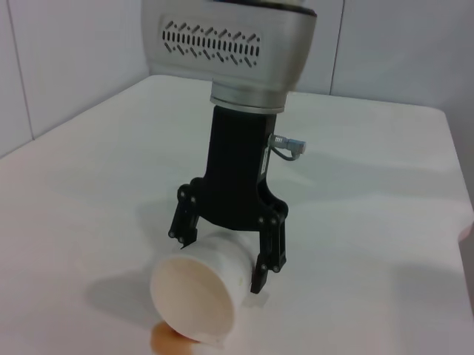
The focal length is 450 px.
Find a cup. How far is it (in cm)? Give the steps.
Location: (196, 296)
Endpoints: (177, 332), (222, 232)
Apparent size = sqrt((222 - 177)^2 + (332 - 232)^2) = 110 px
True size ≈ 8.1 cm
Distance = focal length * true size / apparent size = 450 * 8.1 / 110 = 33.1 cm
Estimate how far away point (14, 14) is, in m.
0.568
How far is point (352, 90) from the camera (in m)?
0.878
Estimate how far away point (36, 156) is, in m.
0.602
